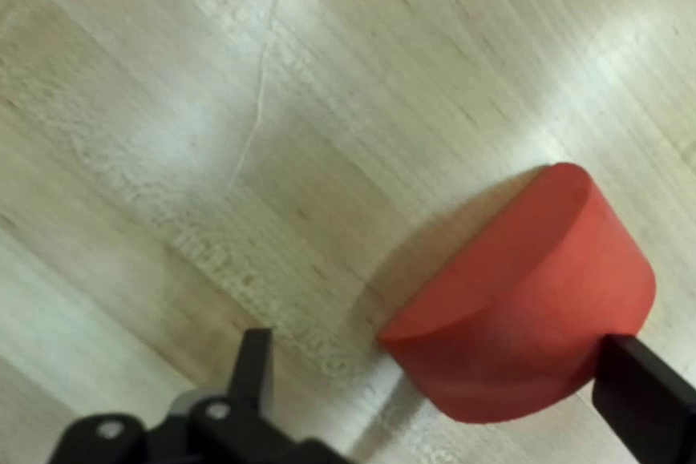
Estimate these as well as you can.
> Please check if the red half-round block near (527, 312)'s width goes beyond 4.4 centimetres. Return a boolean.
true
